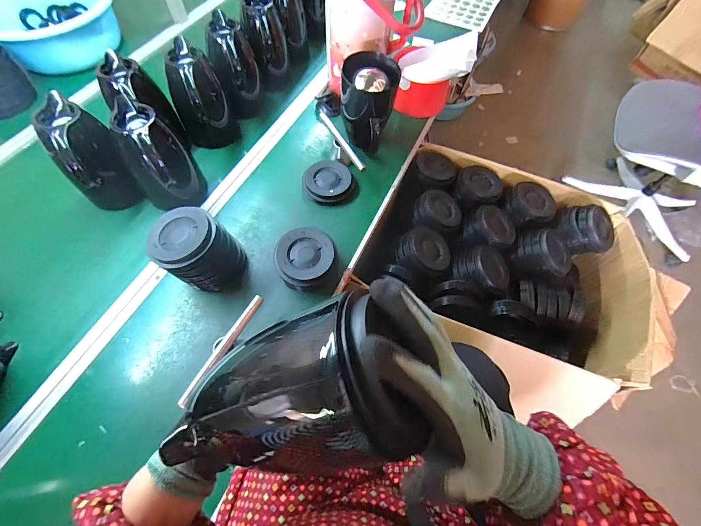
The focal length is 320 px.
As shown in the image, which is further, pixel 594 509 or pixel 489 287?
pixel 489 287

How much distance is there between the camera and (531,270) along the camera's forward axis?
77.4cm

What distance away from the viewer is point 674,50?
1.605 meters

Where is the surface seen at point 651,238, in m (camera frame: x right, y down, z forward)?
(1.546, -0.126, 1.641)

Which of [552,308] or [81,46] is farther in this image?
[81,46]

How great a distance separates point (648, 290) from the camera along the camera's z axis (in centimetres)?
72.0

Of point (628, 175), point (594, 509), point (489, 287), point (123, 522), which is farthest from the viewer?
point (628, 175)

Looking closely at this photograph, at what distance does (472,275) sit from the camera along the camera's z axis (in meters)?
0.734

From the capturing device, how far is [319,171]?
76.5 centimetres

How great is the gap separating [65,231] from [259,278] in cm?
44.5

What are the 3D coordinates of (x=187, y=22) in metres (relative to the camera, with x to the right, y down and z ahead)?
(-0.559, -0.825, 1.094)

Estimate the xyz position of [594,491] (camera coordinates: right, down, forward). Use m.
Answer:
(0.172, 0.161, 0.225)

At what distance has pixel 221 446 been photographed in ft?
0.919

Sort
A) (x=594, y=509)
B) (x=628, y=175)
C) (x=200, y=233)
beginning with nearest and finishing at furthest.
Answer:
(x=594, y=509), (x=200, y=233), (x=628, y=175)

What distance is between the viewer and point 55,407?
0.530 meters

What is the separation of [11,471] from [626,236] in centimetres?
130.4

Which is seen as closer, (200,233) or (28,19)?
(200,233)

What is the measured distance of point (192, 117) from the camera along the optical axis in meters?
0.791

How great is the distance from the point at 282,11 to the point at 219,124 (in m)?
0.368

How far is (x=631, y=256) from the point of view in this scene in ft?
2.566

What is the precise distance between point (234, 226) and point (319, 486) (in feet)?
1.710

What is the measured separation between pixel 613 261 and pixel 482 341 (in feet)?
1.596

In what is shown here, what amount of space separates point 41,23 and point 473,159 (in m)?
1.408
